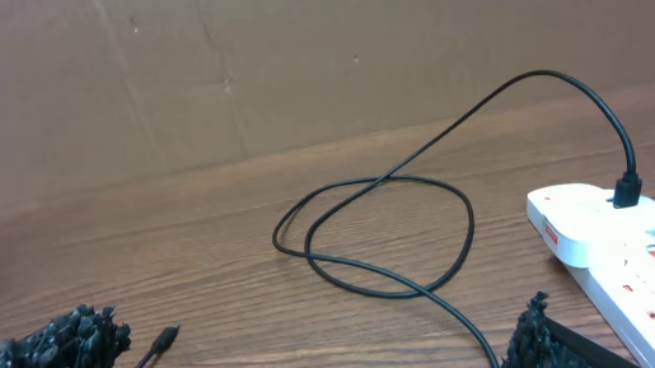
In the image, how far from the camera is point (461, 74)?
0.588 metres

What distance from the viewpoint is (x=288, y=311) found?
1.147 ft

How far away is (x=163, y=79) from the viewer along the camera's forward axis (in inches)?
23.58

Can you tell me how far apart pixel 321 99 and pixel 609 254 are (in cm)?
41.9

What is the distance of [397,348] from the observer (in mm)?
297

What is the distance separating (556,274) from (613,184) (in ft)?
0.471

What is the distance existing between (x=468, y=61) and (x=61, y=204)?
0.670m

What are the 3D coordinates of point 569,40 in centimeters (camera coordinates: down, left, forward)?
(-19.5, -32.7, 56.3)

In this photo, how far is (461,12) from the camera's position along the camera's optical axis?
549 mm

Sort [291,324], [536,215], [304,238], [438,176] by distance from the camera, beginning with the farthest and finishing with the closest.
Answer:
[438,176] > [304,238] > [536,215] > [291,324]

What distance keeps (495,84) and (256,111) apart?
34.9 cm

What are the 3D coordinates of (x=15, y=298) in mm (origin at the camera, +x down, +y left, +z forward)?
(130, 354, 454)

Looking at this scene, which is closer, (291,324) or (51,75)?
(291,324)

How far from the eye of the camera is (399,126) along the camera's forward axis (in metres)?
0.626

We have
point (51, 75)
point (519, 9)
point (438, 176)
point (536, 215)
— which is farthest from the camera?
point (51, 75)

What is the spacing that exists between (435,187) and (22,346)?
43.2 cm

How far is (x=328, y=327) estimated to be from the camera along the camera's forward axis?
1.069 ft

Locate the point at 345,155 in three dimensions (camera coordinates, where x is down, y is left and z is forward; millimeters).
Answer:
(-39, -25, 582)

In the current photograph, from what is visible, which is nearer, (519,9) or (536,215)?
(536,215)

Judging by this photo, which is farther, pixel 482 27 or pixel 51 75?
pixel 51 75

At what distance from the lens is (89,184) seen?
0.685m

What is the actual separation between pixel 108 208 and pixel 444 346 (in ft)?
1.722

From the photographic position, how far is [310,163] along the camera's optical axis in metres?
0.586
